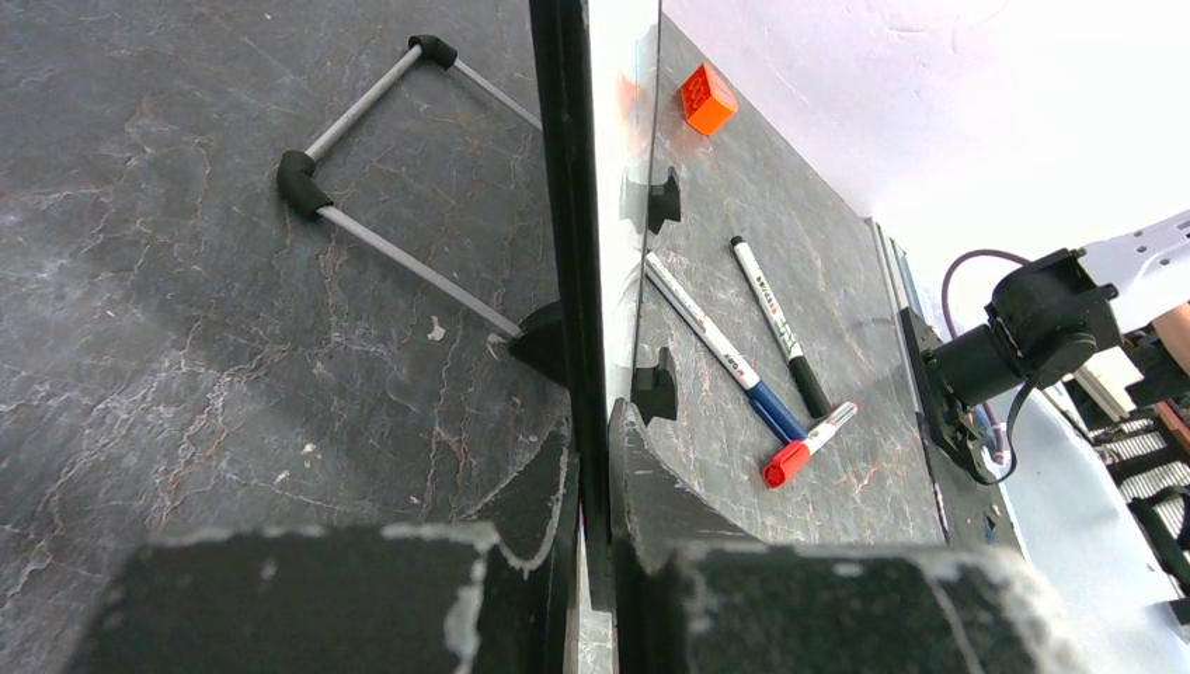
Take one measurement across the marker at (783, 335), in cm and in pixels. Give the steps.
Real span ≈ 13.9 cm
Endpoints: (734, 236), (824, 416)
Apparent span = √((824 - 734)² + (416 - 236)²) = 201 px
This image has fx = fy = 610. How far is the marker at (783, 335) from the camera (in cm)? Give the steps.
Depth = focal length × real span / apparent span = 610 × 13.9 / 201 = 42.2 cm
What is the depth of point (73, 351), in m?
0.143
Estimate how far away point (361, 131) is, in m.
0.249
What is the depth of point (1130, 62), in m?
0.646
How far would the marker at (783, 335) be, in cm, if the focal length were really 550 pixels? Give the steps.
Depth = focal length × real span / apparent span = 550 × 13.9 / 201 = 38.0 cm
